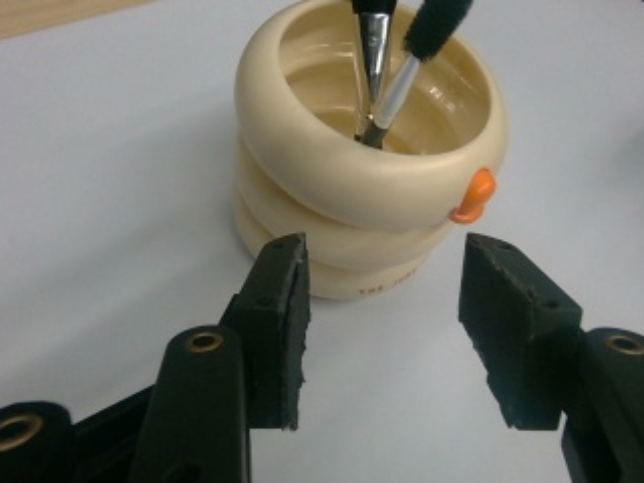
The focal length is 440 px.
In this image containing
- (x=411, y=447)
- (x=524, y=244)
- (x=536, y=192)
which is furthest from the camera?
(x=536, y=192)

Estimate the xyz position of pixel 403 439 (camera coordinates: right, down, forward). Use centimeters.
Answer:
(3.6, 8.7, 19.0)

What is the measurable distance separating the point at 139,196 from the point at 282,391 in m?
0.174

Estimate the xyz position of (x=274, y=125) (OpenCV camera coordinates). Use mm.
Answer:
(-14, -36, 137)

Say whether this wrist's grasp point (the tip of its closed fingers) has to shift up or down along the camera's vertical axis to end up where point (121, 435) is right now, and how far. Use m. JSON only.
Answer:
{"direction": "down", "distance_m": 0.021}

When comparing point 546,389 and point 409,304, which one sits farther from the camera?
point 409,304

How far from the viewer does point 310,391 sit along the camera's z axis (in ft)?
0.630

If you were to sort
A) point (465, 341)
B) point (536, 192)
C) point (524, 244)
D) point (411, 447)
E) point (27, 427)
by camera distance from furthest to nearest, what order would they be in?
point (536, 192) > point (524, 244) > point (465, 341) > point (411, 447) > point (27, 427)

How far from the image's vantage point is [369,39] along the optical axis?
0.164 metres

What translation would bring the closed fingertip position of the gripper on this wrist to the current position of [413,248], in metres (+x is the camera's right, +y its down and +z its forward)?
(0.020, -0.005, 0.058)

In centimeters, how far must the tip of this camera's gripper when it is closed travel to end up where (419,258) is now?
9.3

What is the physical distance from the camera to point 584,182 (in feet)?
0.963

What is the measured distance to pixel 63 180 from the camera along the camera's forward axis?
21.9cm

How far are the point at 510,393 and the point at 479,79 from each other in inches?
4.99

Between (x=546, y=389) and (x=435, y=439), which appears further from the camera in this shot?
(x=435, y=439)

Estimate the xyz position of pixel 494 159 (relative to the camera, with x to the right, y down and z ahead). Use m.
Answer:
(0.060, -0.028, 0.149)

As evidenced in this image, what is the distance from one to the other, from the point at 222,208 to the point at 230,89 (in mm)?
86

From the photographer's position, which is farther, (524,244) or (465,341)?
(524,244)

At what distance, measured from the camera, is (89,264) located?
0.200 metres

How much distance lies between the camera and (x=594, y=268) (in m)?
0.258

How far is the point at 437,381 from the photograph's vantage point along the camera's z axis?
0.205 metres

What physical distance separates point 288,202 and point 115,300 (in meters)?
0.096

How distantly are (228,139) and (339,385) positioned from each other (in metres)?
0.146

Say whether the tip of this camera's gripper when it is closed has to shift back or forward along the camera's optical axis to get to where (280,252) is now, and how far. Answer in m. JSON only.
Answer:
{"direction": "back", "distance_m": 0.017}

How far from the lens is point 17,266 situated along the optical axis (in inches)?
7.65

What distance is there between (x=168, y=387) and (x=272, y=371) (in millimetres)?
19

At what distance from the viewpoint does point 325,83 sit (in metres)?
0.207
